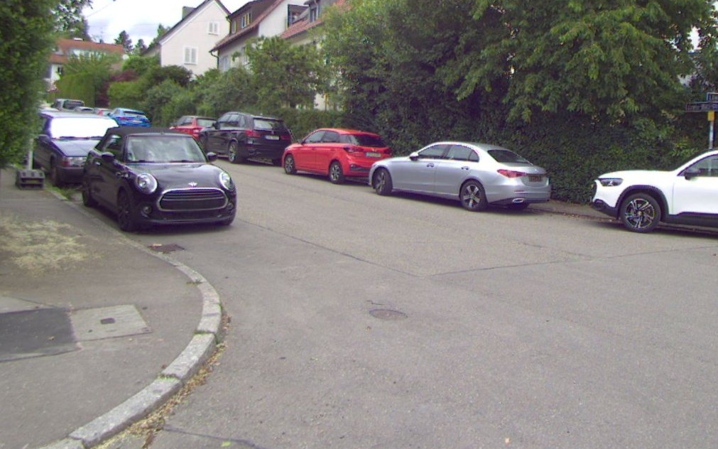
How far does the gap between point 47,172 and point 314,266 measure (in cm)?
891

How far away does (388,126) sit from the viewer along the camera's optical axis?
22.7 m

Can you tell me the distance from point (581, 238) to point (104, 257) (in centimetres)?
727

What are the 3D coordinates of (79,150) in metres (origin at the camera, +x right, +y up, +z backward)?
(-5.65, 1.47, -14.41)

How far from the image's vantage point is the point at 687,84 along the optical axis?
16.1 meters

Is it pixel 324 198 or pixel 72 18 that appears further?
pixel 324 198

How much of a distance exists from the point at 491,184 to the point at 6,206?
900 cm

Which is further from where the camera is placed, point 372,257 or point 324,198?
point 324,198

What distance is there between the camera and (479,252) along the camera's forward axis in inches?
374

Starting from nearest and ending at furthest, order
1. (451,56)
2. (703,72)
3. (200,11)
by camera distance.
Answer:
(703,72)
(451,56)
(200,11)

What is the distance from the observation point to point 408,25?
19.4 meters

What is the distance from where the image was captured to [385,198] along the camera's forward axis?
15429mm

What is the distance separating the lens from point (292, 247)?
9356 millimetres

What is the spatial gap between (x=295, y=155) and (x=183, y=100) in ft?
73.9

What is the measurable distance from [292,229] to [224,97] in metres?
29.1

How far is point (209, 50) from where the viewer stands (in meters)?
67.2

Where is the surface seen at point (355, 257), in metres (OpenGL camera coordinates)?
(-0.04, -0.39, -8.88)

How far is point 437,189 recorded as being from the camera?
15.8 metres

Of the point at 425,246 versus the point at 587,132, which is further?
the point at 587,132

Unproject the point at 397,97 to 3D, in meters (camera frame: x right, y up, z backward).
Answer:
(1.25, 3.93, -22.23)

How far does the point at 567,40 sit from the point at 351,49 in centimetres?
905

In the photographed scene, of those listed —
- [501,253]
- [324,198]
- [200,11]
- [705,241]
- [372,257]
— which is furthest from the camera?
[200,11]

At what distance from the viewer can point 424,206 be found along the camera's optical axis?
576 inches
